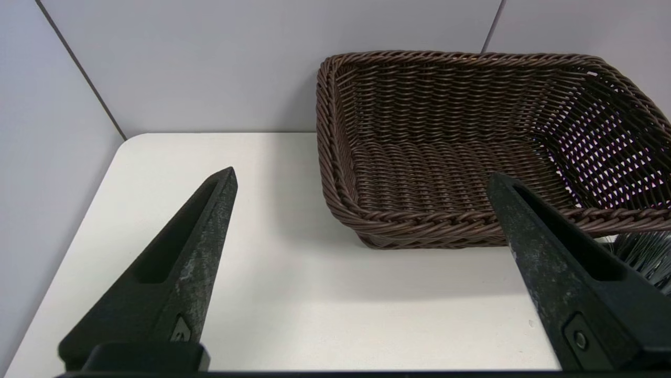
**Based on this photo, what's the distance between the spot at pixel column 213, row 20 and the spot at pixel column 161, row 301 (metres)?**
0.308 m

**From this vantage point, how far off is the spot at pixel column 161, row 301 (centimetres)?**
6.8 cm

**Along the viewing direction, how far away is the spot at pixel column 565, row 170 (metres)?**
0.359 m

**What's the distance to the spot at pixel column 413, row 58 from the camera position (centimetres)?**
32.6 cm

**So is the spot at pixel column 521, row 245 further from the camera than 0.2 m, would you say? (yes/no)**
no

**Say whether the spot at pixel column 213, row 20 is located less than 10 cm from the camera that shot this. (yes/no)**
no

